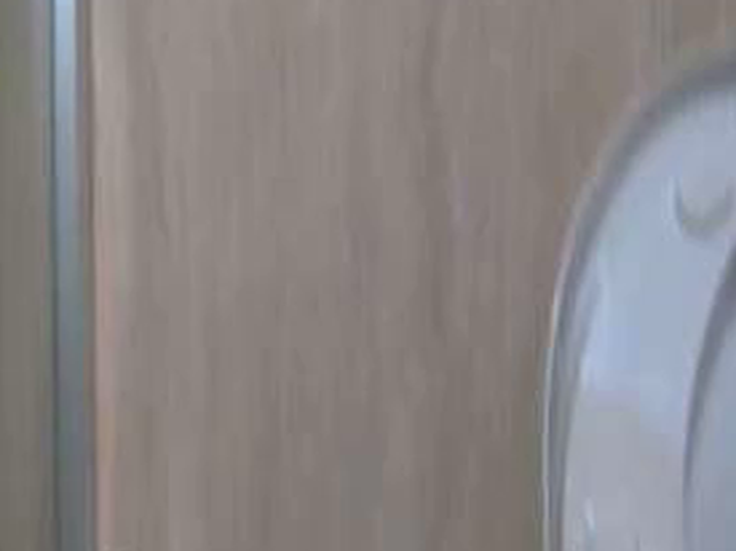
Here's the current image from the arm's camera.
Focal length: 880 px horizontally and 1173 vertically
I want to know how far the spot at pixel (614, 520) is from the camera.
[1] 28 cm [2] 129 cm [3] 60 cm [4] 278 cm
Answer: 3
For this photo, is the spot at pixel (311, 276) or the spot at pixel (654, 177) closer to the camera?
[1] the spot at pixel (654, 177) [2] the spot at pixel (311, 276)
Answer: 1
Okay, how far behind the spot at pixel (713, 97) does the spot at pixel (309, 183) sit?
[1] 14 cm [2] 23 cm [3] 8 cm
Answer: 2
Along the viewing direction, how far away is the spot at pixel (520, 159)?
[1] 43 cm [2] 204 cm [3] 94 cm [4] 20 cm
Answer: 3
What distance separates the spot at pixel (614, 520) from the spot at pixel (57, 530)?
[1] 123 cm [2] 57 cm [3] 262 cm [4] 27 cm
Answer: 2
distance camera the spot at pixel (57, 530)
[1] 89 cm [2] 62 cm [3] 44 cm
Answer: 1
